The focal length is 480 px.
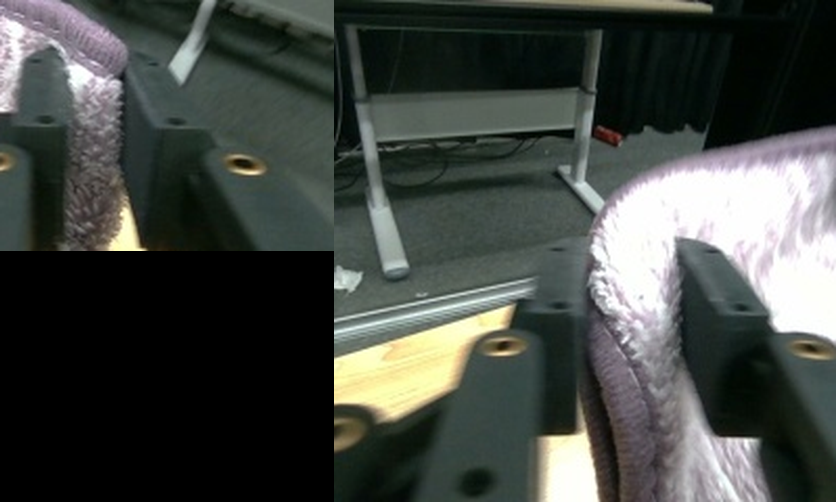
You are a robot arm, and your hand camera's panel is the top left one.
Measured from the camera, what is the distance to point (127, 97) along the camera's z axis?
0.313 feet

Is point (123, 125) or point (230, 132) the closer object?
point (123, 125)

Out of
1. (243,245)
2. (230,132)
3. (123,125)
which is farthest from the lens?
(230,132)

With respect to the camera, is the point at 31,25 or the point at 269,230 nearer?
the point at 269,230

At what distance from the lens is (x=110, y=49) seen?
0.105m

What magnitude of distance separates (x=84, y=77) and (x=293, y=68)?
175.8 cm

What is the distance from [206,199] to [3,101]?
0.056 meters

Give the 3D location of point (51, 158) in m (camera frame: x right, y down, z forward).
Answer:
(-0.018, 0.005, 0.073)

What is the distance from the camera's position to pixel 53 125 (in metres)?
0.071

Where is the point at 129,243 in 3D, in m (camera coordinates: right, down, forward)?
(-0.027, 0.082, 0.345)

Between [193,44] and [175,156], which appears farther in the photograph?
[193,44]

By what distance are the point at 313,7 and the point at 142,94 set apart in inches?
61.08

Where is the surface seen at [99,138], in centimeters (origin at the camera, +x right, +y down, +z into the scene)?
(-1.4, 0.3, 9.7)

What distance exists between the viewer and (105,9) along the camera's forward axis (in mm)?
1763

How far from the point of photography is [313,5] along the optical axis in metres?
1.531

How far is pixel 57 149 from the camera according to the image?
0.072 m

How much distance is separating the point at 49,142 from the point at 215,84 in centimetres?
154.3

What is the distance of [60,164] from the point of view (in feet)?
0.241

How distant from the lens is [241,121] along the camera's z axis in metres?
1.503

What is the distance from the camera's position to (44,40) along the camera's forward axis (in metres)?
0.110

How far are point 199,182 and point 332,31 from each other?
5.252 feet

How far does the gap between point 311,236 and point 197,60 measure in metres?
1.601

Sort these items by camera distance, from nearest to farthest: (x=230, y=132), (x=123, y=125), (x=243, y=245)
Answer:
1. (x=243, y=245)
2. (x=123, y=125)
3. (x=230, y=132)
